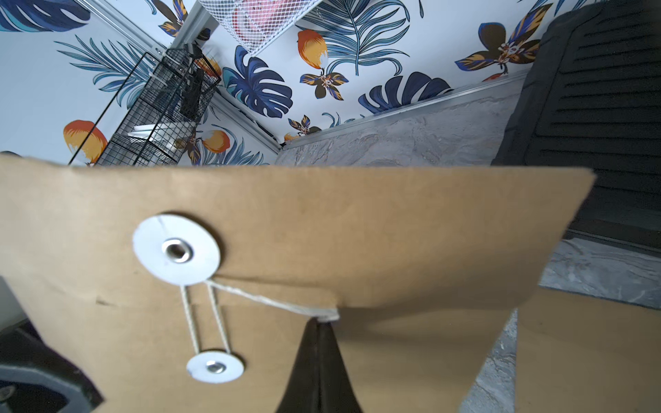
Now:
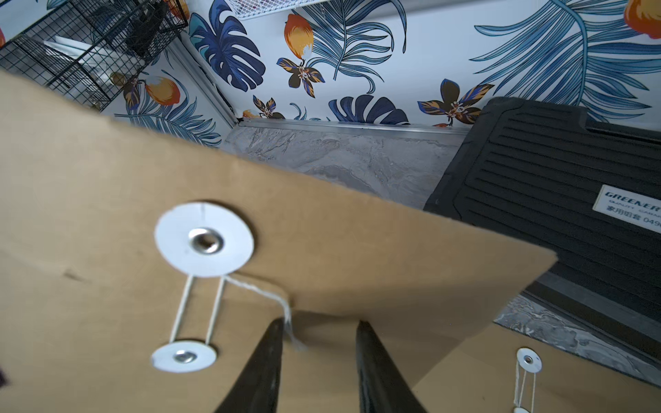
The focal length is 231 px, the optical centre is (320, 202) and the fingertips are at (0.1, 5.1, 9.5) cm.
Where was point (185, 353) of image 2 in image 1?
[215, 364]
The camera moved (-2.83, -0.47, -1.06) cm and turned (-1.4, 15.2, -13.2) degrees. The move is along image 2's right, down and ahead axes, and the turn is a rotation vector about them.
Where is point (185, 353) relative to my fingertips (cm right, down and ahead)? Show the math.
In image 1: (215, 364)
Lens distortion: small
Without the rotation = (215, 364) rotated by (1.4, -15.2, 13.2) degrees = (88, 347)
Parallax in x = 88 - 185 = -97 px
Pixels from centre = 88 - 320 = -232 px
Depth = (focal length · move right - pixels from centre · move ahead) / parallax = (231 · (-2.83) - (-232) · (-1.06)) / (-97) = (-653.73 - 245.92) / (-97) = -899.65 / (-97) = 9.3 cm
Right of the camera ≈ -5.4 cm
Down from the camera ≈ 5.7 cm
Offset = (right, down, depth) - fingertips = (-5.4, 5.7, 9.3) - (0.1, 5.1, 9.5) = (-5.5, 0.6, -0.2) cm
Between the fingers? no
